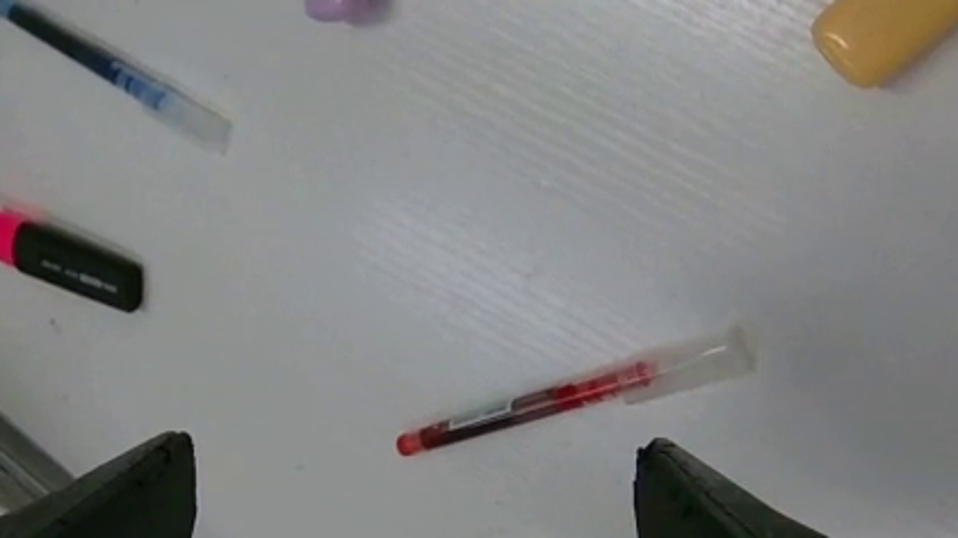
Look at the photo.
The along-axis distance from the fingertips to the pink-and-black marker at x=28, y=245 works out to 230 mm.
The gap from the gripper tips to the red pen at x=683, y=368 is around 167 mm.
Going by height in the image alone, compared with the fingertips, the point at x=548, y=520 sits lower.
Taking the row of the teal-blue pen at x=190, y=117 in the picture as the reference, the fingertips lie below it.
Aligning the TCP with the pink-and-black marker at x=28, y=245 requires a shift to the left.
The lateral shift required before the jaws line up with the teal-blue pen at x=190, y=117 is 102 mm left.
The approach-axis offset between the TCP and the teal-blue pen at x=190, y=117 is 228 mm.
